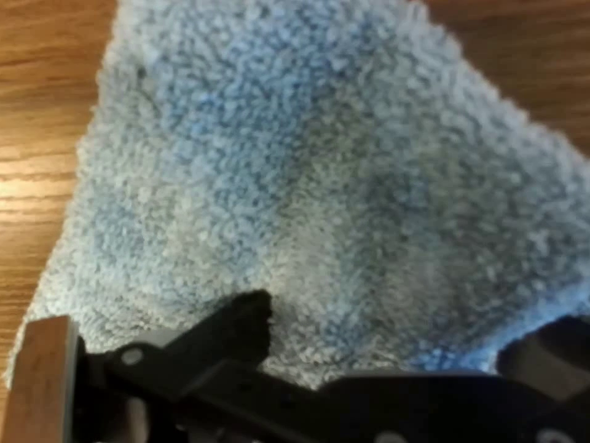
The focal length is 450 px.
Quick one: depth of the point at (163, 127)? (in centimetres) Roughly 12 centimetres.
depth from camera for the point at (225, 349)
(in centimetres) Roughly 11 centimetres.
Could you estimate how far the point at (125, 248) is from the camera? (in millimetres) Roughly 134 millimetres.
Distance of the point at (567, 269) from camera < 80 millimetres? No.
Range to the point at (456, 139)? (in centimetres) Roughly 11 centimetres.
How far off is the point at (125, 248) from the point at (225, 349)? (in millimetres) Roughly 47 millimetres.
